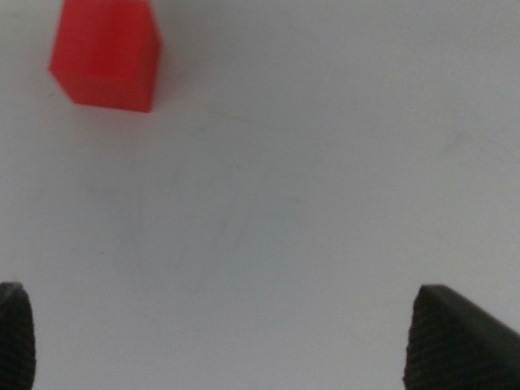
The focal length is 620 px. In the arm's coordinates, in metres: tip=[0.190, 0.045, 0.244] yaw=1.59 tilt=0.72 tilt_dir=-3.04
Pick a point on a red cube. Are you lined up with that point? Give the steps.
Red cube: at (106, 51)
Where the gripper would land if lowered straight down: (230, 380)
Gap right in the picture ~ -0.063 m
Gap up in the picture ~ 0.167 m
Picture right, in the arm's axes = (cos(yaw), sin(yaw)) = (cos(1.59), sin(1.59)) = (-0.019, 1.000)
Picture up, in the arm's axes = (-sin(yaw), cos(yaw)) = (-1.000, -0.019)
Move = gap right * picture right + gap up * picture up = -0.063 * (-0.019, 1.000) + 0.167 * (-1.000, -0.019) = (-0.166, -0.066) m
New position = tip + move = (0.190, 0.045) + (-0.166, -0.066) = (0.024, -0.021) m
Length of the move = sqrt((-0.166)**2 + (-0.066)**2) = 0.179 m
Lined up (within 0.02 m)? 0.179 >= 0.02, so no
